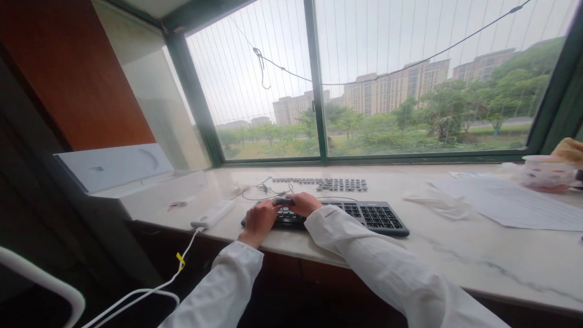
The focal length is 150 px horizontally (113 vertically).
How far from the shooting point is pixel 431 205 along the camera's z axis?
43.9 cm

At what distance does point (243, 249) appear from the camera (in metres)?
0.319

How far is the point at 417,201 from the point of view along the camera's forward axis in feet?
1.529

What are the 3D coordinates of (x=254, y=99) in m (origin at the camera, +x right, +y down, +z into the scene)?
(-0.860, -2.017, 3.473)

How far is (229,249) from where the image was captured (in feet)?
1.048

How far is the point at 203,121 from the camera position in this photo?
1183 mm

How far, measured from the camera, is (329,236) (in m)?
0.314

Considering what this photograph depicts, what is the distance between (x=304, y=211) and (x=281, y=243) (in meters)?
0.108

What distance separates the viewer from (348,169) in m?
0.873

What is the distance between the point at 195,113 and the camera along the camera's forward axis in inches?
44.93

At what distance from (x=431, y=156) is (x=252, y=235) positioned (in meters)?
1.067

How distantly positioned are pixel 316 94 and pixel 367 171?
62.5cm

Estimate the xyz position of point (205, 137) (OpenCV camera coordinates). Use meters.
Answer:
(-0.725, -0.292, 1.238)

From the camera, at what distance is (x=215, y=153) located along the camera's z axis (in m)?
1.283

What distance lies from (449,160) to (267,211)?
3.369ft

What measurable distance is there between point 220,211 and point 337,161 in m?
0.757

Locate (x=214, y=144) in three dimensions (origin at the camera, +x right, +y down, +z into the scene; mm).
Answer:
(-663, -216, 1266)
